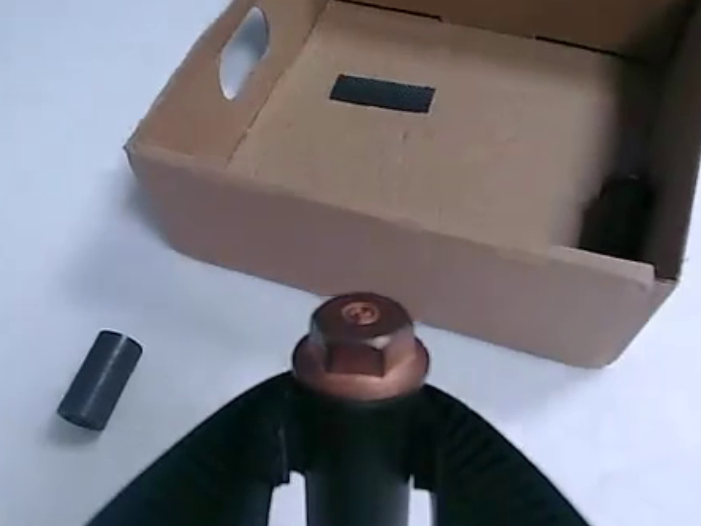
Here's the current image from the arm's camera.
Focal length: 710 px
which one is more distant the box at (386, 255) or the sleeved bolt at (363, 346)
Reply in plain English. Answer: The box, I'd say.
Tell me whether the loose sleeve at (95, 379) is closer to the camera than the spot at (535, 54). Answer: yes
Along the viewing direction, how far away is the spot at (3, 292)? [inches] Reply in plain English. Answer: Roughly 12.0 inches from the viewpoint.
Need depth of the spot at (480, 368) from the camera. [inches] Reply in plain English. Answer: Roughly 10.7 inches.
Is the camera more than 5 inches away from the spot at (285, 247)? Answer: yes
